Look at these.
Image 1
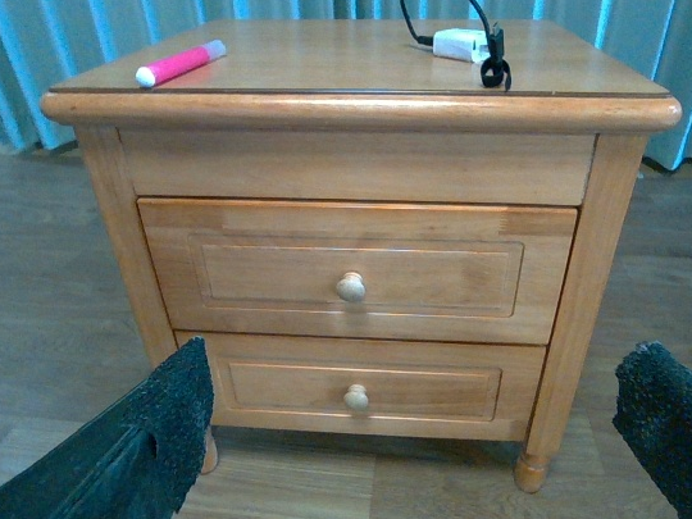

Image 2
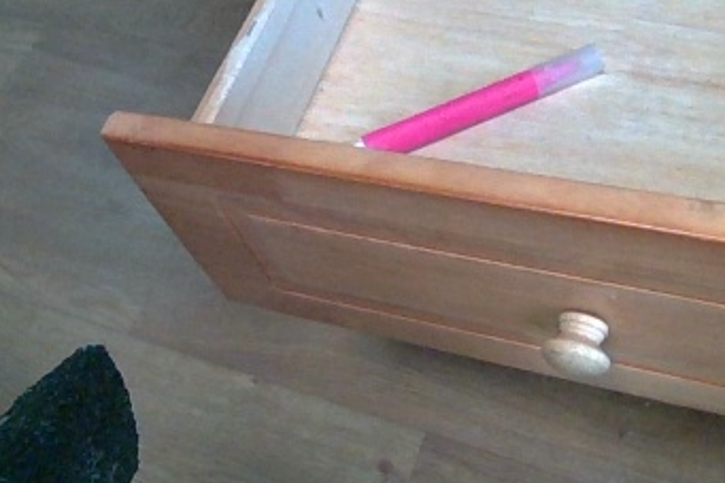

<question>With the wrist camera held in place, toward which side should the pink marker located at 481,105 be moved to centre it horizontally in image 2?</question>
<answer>left</answer>
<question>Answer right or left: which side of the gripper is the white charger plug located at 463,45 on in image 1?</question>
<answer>right</answer>
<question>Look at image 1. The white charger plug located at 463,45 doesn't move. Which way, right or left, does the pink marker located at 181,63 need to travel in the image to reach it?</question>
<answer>right</answer>
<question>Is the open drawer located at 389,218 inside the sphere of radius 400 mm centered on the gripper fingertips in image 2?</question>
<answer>yes</answer>
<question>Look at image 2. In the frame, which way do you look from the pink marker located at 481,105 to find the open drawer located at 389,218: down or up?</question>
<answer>down</answer>
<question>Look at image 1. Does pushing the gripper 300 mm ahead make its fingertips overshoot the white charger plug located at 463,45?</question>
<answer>no</answer>
